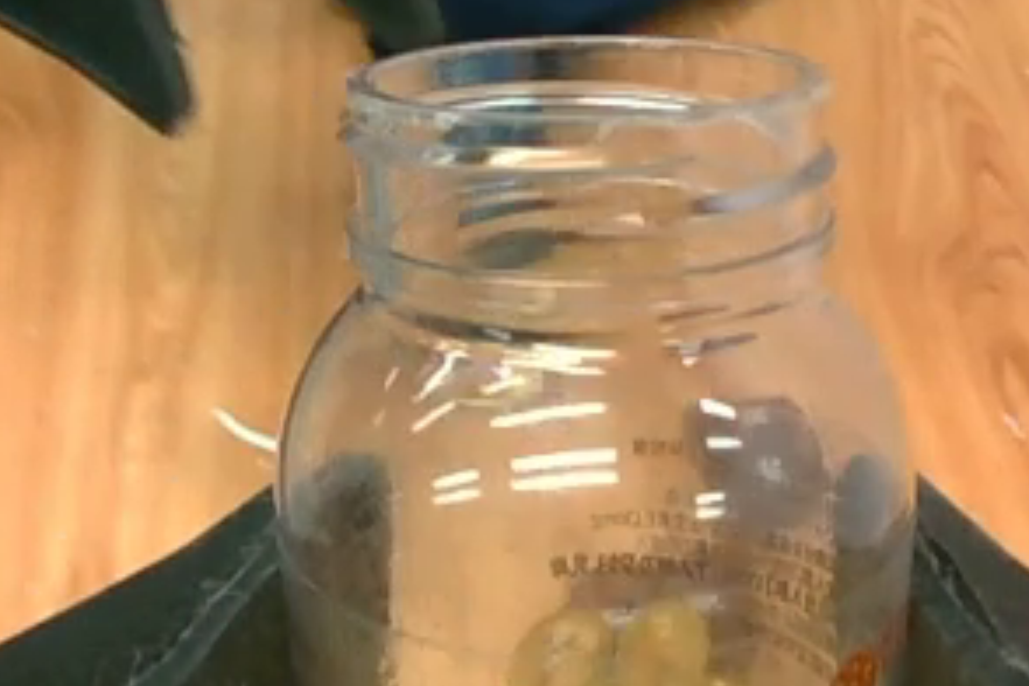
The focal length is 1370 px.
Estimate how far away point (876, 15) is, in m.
0.554
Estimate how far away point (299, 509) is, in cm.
10.2
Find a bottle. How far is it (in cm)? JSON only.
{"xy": [600, 491], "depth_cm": 9.1}
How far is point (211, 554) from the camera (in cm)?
10.9
